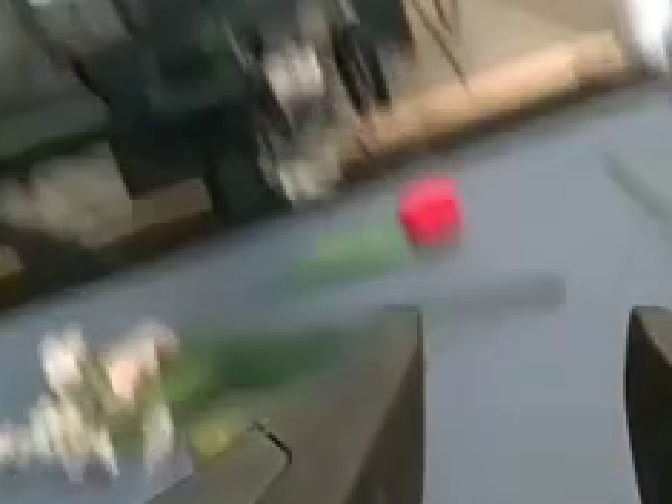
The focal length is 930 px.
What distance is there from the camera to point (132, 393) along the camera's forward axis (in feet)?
1.83

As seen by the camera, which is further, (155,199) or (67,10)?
(155,199)

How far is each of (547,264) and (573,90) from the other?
0.30 meters

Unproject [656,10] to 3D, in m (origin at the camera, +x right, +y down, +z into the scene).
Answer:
(1.265, -0.952, 3.489)

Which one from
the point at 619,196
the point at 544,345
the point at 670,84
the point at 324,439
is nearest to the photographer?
the point at 324,439

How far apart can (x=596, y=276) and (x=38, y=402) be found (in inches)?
14.48

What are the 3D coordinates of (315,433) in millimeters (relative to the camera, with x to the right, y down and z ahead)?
(-1, 14, 75)

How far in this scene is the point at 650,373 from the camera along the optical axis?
0.308ft

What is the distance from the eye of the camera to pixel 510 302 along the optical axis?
56.8 centimetres

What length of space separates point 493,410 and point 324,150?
394 mm

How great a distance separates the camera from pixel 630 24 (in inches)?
139.19

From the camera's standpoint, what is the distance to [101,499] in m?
0.52

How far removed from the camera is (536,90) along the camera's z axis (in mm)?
858

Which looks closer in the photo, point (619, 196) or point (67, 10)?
point (67, 10)

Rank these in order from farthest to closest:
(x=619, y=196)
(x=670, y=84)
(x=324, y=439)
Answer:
(x=670, y=84) → (x=619, y=196) → (x=324, y=439)

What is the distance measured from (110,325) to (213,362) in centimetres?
13.1

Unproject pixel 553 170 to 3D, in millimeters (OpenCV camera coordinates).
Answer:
(172, -64, 714)

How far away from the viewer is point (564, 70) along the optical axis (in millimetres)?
883

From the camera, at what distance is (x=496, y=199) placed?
0.70 metres

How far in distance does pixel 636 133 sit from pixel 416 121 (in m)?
0.22

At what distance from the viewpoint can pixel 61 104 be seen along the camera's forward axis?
1.12 metres

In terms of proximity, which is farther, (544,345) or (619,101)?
(619,101)

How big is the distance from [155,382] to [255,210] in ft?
0.85
